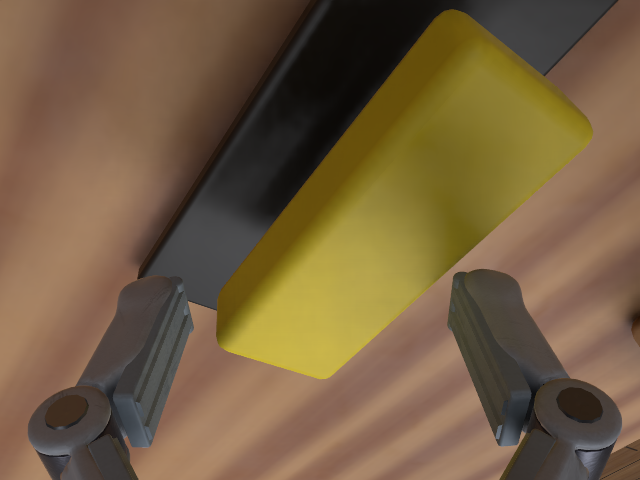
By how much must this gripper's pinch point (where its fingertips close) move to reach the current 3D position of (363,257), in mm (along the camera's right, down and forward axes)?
(9, -12, -9)

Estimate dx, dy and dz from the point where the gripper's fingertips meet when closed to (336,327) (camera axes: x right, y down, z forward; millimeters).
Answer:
(4, 6, 6)

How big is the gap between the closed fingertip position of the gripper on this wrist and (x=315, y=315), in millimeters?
3

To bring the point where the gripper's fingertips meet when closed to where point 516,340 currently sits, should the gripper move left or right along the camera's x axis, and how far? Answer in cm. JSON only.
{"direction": "right", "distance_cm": 3.6}

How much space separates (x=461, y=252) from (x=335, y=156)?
0.034 metres

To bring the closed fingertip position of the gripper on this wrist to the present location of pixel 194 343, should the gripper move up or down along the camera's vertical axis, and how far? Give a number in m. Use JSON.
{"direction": "down", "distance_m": 0.024}

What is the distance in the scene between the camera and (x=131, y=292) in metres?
0.113

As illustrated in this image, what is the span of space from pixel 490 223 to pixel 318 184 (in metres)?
0.036

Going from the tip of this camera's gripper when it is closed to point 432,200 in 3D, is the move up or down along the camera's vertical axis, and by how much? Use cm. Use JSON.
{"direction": "up", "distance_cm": 2.3}

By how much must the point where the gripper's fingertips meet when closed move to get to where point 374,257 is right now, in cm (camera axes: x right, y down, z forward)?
(1.1, -1.2, -0.8)

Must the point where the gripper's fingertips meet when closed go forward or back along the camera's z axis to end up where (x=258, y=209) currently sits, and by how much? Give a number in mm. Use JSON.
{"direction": "forward", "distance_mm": 33}

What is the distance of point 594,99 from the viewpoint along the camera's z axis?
15.0 cm

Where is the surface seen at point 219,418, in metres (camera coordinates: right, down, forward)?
(-0.046, 0.081, 0.240)

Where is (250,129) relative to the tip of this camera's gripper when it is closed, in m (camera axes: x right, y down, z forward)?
(-0.018, -0.043, 0.016)

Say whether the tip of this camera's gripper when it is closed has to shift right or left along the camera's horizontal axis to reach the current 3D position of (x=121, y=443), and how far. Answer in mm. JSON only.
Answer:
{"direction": "left", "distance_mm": 36}

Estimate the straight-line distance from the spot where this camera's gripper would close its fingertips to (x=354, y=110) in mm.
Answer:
51

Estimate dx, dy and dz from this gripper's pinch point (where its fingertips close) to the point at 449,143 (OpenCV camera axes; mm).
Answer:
(23, -32, -25)

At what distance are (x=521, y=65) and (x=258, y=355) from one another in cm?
8.6

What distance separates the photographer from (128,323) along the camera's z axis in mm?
105

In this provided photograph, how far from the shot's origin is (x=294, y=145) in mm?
139
